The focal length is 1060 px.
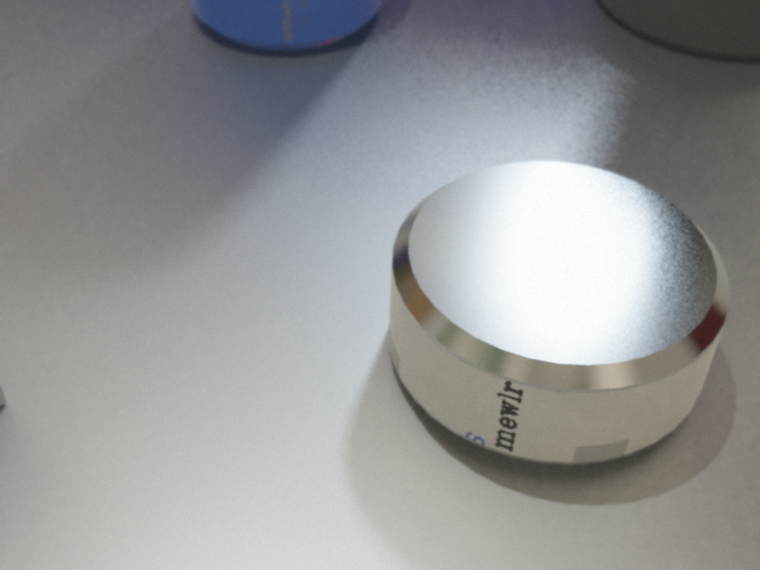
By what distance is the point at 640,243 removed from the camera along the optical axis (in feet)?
0.885

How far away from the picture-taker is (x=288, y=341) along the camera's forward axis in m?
0.290

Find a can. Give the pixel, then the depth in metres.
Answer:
(554, 311), 0.251 metres

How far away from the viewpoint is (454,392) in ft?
0.832

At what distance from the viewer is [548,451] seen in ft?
0.831

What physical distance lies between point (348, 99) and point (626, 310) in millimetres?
162

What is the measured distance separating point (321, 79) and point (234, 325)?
130mm

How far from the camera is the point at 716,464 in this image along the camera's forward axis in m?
0.263

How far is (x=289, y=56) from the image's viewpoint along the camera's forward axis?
400 mm

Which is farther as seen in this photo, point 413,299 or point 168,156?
point 168,156

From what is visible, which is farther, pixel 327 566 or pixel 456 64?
pixel 456 64

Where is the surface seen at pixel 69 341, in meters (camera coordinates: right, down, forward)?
(-0.084, 0.015, 0.288)

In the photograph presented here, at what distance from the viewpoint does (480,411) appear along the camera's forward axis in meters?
0.252

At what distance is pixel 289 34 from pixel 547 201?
0.153m

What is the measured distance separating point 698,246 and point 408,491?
9.6 cm

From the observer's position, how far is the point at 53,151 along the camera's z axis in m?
0.352

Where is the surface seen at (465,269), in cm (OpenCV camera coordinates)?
(2.1, -0.4, 26.1)

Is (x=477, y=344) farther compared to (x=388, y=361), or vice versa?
(x=388, y=361)
